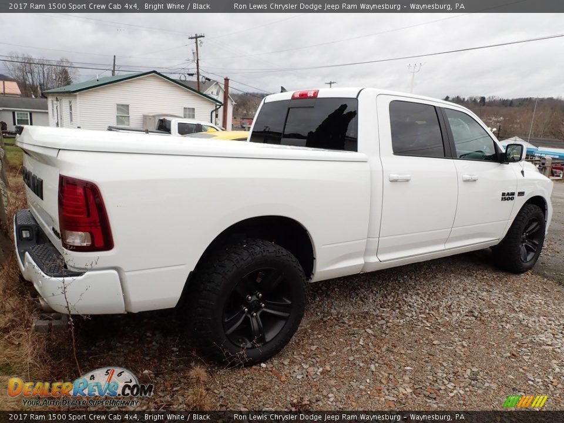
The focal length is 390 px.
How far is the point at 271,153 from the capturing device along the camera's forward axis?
254cm

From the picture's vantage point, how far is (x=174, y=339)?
2.99m

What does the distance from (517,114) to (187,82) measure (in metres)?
49.8

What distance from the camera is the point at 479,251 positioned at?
560 centimetres

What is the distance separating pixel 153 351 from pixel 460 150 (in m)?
3.35

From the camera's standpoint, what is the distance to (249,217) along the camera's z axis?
8.08 ft

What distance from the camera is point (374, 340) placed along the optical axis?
317cm

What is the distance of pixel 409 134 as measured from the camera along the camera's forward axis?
347cm

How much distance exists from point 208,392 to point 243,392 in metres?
0.22

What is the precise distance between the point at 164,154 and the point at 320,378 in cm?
180

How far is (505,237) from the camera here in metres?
4.59

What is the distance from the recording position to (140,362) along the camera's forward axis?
2.68 metres

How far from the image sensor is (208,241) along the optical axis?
2332 millimetres

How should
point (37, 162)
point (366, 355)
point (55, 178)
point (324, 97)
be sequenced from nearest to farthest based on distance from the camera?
point (55, 178) → point (37, 162) → point (366, 355) → point (324, 97)

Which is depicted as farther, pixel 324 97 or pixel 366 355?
pixel 324 97

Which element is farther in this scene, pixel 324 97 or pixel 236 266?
pixel 324 97

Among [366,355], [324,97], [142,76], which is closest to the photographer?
[366,355]

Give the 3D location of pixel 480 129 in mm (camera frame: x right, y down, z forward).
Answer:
(2129, -880, 4160)

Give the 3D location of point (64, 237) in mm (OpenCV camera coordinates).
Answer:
(-1135, 137, 2025)

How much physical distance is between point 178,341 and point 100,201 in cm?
147

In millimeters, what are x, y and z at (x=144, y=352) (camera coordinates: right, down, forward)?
(-992, 1017, 2801)

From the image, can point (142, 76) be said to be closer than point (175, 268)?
No

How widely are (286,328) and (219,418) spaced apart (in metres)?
0.76
